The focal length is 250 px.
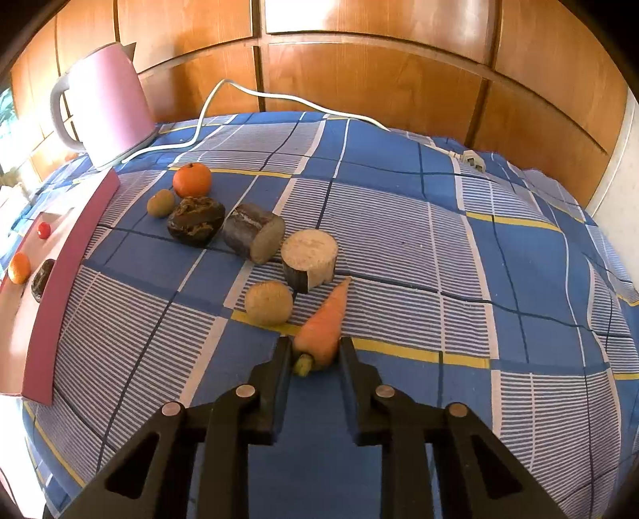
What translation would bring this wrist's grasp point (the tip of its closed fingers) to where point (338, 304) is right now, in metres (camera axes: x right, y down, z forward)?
(0.012, -0.023, 0.005)

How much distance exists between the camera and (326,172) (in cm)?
23.9

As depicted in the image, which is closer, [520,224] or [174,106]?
[520,224]

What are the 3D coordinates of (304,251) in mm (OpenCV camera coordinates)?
(-5, -16, 144)

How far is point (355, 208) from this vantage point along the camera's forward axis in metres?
0.207

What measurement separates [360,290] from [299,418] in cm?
8.6

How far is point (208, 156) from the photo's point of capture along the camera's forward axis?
266mm

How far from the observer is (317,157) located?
260 mm

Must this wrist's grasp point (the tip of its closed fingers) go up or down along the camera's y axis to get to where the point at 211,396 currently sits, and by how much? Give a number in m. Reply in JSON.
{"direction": "down", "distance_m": 0.025}

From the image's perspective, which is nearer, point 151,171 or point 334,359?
point 334,359

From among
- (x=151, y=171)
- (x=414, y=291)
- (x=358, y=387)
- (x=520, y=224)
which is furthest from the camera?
(x=151, y=171)

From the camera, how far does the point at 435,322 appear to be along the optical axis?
14.0cm

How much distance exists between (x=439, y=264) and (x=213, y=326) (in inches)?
6.50

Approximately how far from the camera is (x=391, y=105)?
0.328 meters

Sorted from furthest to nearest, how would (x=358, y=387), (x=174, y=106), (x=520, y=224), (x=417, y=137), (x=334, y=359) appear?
(x=174, y=106), (x=417, y=137), (x=520, y=224), (x=334, y=359), (x=358, y=387)

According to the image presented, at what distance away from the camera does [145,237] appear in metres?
0.181

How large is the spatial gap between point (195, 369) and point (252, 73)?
475mm

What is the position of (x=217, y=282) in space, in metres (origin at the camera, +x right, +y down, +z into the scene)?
(-0.065, 0.002, 0.156)

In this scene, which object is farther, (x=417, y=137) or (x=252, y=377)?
(x=417, y=137)

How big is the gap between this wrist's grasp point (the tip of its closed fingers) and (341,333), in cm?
1.7

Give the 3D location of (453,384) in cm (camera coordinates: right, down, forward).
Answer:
(8.0, 6.0, 11.5)

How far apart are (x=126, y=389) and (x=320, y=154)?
11.57 inches

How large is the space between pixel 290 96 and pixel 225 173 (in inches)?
7.75

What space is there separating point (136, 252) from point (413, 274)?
0.223 metres

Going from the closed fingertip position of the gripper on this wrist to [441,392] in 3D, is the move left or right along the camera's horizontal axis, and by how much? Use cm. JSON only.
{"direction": "right", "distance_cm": 7.0}

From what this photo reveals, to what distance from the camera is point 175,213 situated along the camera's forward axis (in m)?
0.164

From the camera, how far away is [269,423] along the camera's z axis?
64mm
